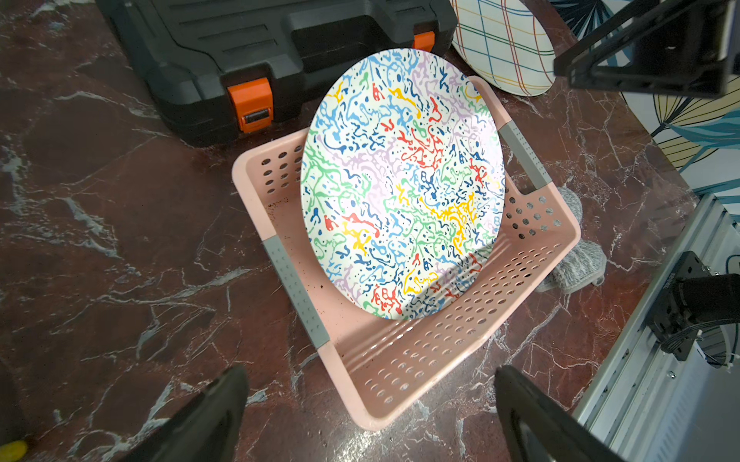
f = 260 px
(1) How far back is pixel (451, 303) relative to the black toolcase at pixel (280, 48), as seen by the camera?
1. 6.5 cm
2. 9.6 cm
Solution: 1. 6.5 cm
(2) What's the depth of the plate at pixel (399, 183) in this frame?
1. 15.2 cm
2. 45.9 cm
3. 79.8 cm
4. 26.5 cm
Solution: 4. 26.5 cm
(3) Please tell me the depth of the pink basket at pixel (399, 360) as seen from the camera.
1. 46.1 cm
2. 23.6 cm
Solution: 2. 23.6 cm
(4) Pixel (466, 384) or pixel (635, 292): which one is nearer the camera?
1. pixel (466, 384)
2. pixel (635, 292)
Solution: 1. pixel (466, 384)
(5) What distance is pixel (296, 355) from the camera at?
1. 11.6 cm
2. 51.2 cm
3. 24.4 cm
4. 107.6 cm
Solution: 3. 24.4 cm
(6) Need the farther of pixel (565, 388) and pixel (216, 199) from the camera.
1. pixel (565, 388)
2. pixel (216, 199)
Solution: 1. pixel (565, 388)
(7) Depth of pixel (399, 297) from the viewer?
1. 27.6 cm
2. 12.8 cm
Solution: 1. 27.6 cm
(8) Kindly provide the distance between the pink basket at pixel (399, 360) and the plate at pixel (399, 183).
1. 7.9 cm
2. 15.9 cm
Solution: 2. 15.9 cm
